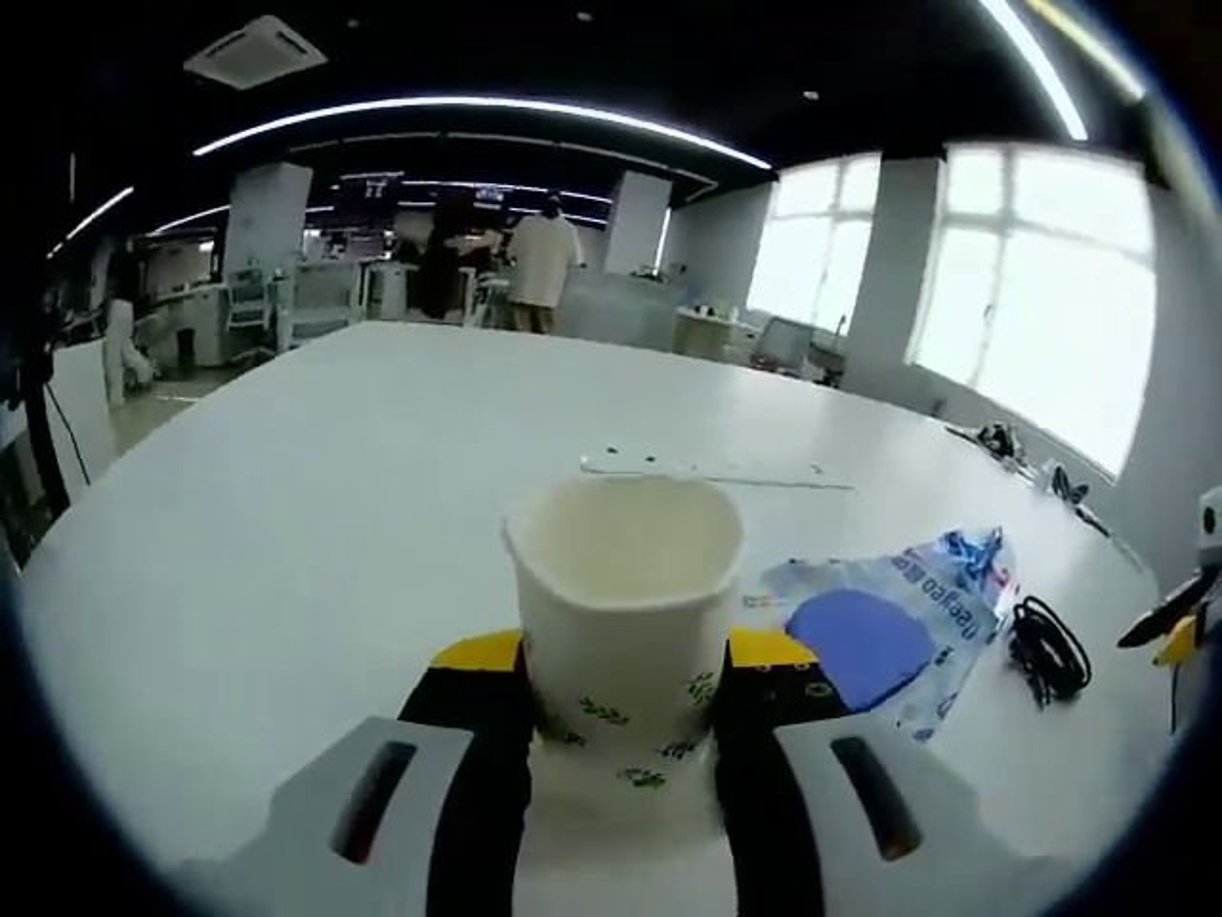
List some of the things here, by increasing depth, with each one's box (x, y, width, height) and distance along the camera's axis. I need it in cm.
- blue white plastic bag: [741, 529, 273, 212], 16.7 cm
- office chair: [464, 271, 46, 58], 262.2 cm
- office chair: [748, 317, 65, 59], 279.0 cm

